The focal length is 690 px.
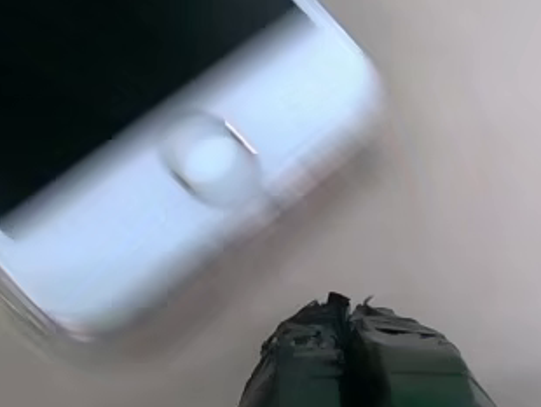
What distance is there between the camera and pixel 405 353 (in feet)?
0.240

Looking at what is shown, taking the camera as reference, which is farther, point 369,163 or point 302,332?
point 369,163

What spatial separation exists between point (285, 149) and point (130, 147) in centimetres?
2.3

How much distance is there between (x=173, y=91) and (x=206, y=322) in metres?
0.033

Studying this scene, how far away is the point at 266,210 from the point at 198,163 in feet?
0.039

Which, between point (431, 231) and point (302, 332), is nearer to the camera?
point (302, 332)

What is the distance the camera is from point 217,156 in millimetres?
100

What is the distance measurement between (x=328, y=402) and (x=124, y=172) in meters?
0.045

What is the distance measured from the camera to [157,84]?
0.332 ft

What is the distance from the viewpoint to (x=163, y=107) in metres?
0.100

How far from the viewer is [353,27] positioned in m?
0.116

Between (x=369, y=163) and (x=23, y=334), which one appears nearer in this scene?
(x=23, y=334)

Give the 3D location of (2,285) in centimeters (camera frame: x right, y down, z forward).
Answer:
(-3.4, 1.1, 8.8)

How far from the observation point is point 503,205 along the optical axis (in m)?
0.117

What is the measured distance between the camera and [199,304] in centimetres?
9.6

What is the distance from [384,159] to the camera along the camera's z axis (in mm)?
112

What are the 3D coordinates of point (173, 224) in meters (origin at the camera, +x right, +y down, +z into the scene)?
(-0.013, 0.003, 0.095)

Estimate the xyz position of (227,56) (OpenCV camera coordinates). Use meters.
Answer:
(-0.006, -0.022, 0.106)

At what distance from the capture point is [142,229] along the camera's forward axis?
9.3 centimetres
